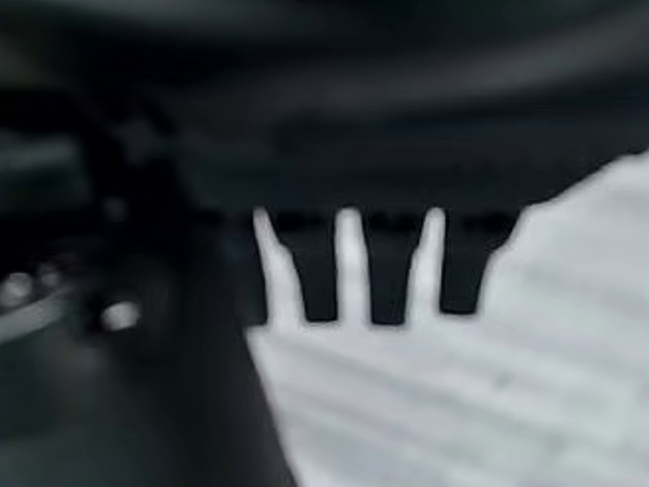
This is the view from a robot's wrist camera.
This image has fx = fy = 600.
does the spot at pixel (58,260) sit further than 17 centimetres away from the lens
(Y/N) N
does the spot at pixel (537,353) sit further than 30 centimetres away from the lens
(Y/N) Y
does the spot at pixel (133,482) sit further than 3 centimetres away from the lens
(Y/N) Y
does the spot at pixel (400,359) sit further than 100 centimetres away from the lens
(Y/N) N
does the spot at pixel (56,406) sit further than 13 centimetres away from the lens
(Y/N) N
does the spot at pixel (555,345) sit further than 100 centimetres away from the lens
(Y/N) N
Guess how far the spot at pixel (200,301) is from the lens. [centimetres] The z-distance from the camera to the spot at pixel (200,301) is 7.6 centimetres.
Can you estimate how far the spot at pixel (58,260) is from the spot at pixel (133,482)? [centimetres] The spot at pixel (133,482) and the spot at pixel (58,260) are 2.7 centimetres apart.
